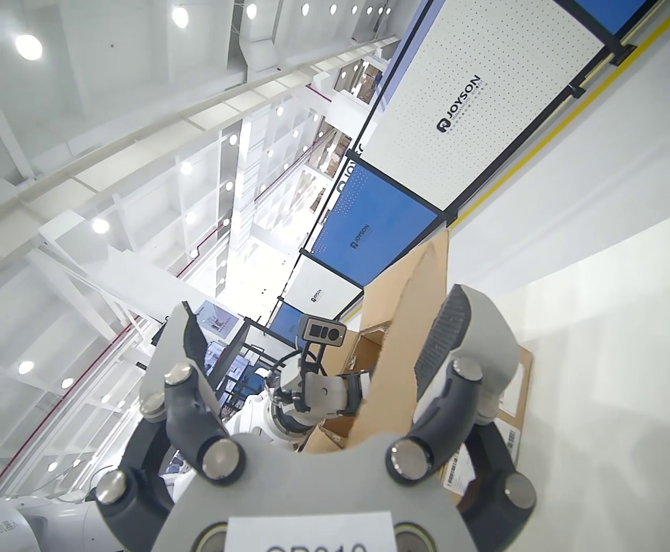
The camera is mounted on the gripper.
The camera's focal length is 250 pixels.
Is the spot at (466, 329) farther from the camera than the spot at (465, 198)?
Answer: No.
What is the depth value of the spot at (447, 426) (m)?
Answer: About 0.06 meters.
Which is closer: the spot at (472, 161), the spot at (468, 73)?
Answer: The spot at (468, 73).
Let me know the depth of the spot at (394, 156). Report lengths in m.
Answer: About 1.83 meters.
Work out how far the spot at (522, 310) is from the camera's viewpoint. Report lengths in m.
Answer: About 0.41 meters.
